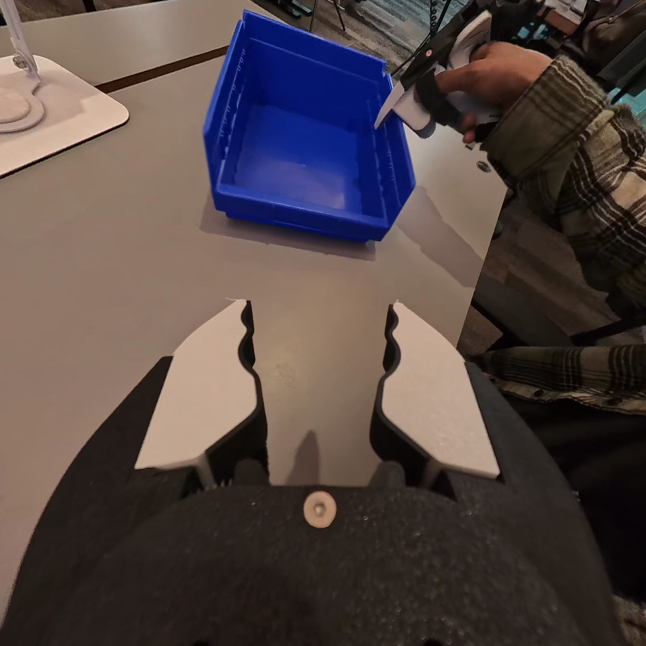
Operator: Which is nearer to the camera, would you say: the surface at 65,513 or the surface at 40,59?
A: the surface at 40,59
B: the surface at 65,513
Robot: B
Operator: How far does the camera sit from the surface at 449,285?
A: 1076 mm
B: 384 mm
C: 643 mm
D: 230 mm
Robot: B
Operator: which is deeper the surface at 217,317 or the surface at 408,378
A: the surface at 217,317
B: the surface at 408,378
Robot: A
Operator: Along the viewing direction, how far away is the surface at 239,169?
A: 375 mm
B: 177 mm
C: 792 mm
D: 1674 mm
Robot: A
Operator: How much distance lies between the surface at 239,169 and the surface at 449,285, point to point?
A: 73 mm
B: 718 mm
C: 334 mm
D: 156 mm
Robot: C
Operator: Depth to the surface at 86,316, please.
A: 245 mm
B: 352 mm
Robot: A
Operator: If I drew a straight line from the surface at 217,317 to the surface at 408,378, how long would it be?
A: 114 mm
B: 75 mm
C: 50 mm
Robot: B
